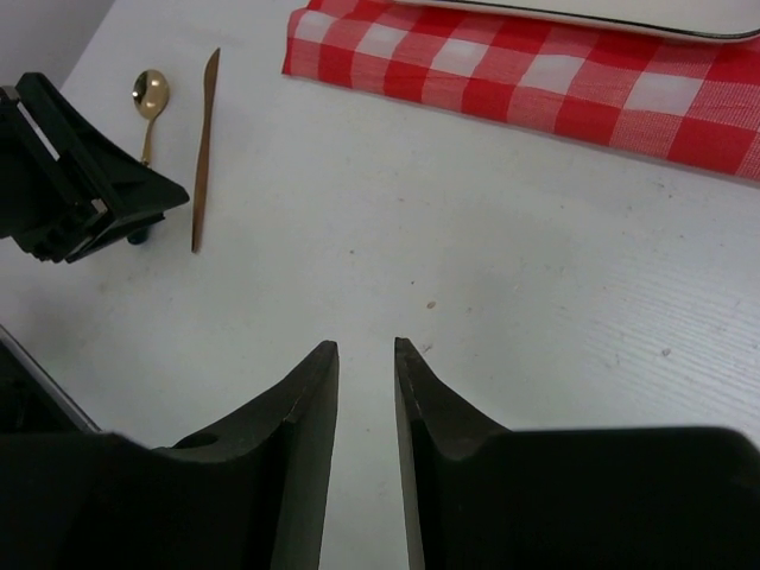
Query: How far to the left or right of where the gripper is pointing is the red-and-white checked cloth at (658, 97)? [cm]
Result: right 15.7cm
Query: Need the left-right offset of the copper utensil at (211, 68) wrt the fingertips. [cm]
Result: left 15.3cm
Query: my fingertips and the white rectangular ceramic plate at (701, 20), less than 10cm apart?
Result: no
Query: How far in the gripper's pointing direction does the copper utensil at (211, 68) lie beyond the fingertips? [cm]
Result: 35.9cm
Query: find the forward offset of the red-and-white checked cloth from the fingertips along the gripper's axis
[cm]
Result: 16.1cm
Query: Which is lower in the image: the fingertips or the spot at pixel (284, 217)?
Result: the fingertips
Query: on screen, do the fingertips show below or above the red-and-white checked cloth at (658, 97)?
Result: below
